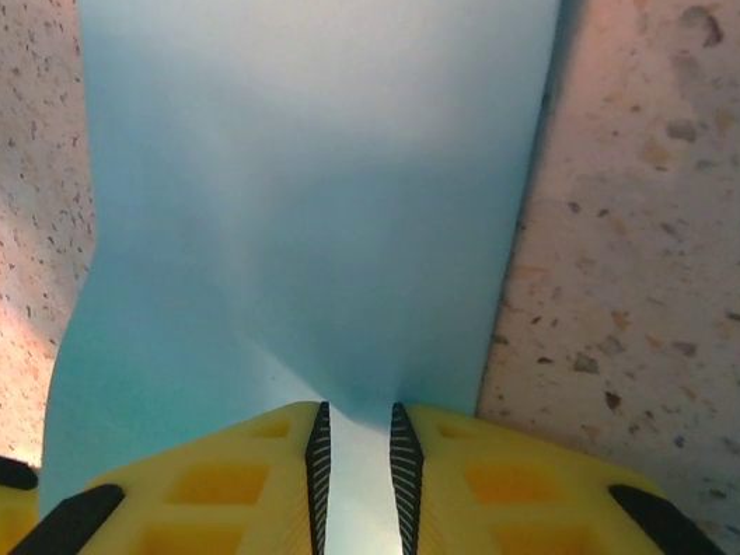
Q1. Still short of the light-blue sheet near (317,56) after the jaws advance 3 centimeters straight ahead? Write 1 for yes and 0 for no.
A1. 0

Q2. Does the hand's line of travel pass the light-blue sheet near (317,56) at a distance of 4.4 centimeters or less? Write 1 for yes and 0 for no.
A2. 0

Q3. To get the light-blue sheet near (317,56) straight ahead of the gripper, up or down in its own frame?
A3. up

